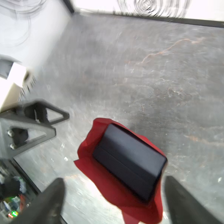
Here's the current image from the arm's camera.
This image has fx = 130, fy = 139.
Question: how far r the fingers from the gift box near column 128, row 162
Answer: 5.8 inches.

